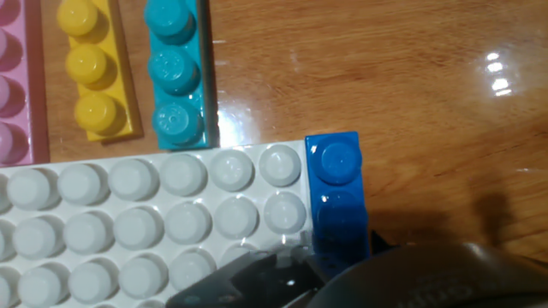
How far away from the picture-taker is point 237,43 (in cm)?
28.5

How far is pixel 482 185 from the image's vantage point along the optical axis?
282 millimetres

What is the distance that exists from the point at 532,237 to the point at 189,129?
0.828 ft

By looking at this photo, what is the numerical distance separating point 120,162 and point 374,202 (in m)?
0.18

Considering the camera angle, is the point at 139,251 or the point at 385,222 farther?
the point at 385,222

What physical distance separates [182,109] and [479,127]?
210 mm

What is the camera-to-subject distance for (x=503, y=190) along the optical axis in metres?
0.28

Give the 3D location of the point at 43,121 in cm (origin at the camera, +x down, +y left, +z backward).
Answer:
(-2.5, 16.9, -27.8)

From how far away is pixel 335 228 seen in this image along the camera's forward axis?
7.63 inches

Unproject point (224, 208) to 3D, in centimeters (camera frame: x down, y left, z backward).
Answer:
(3.4, 3.5, -24.7)

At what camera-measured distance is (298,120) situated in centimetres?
28.3

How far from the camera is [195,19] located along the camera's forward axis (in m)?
0.25

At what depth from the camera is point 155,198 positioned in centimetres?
25.1

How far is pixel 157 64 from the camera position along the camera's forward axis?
227 mm

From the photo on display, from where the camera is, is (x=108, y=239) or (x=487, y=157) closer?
(x=108, y=239)

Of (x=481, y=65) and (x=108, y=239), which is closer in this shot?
(x=108, y=239)

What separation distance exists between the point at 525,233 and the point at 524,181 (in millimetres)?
38

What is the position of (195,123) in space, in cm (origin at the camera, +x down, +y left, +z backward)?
(-1.9, 5.0, -23.0)

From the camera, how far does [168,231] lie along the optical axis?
249 mm

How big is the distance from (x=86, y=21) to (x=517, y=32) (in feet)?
0.99

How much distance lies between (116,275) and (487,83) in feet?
0.96
